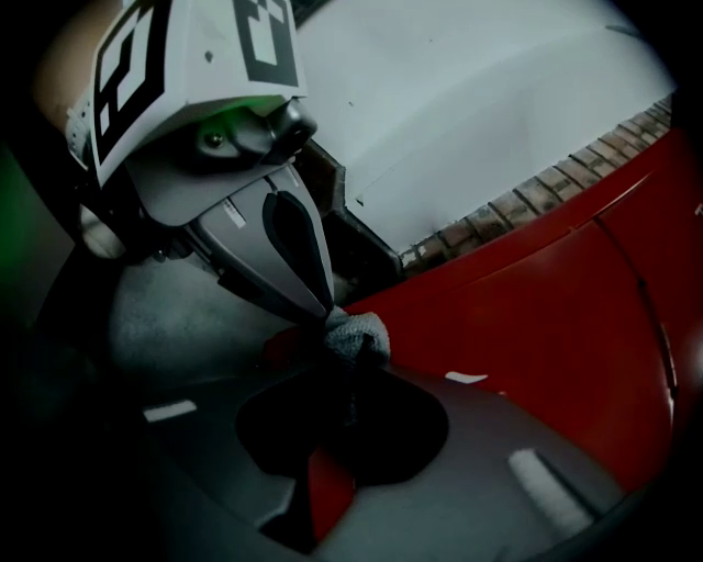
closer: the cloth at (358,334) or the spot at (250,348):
the cloth at (358,334)
